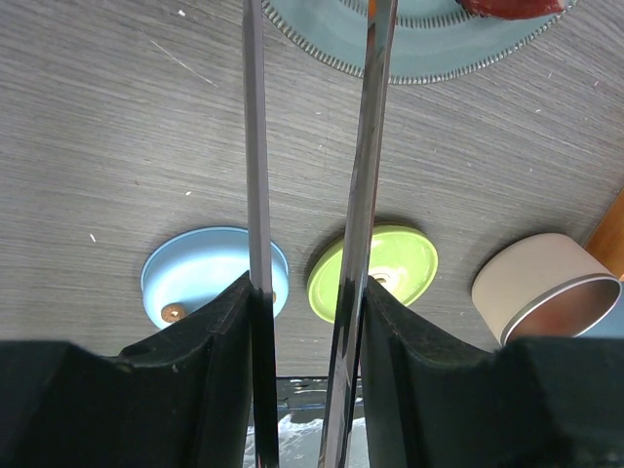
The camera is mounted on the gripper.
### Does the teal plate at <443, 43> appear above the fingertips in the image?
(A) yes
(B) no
A

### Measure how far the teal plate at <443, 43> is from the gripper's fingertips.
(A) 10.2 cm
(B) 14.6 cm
B

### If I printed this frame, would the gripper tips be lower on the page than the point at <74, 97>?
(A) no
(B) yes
B

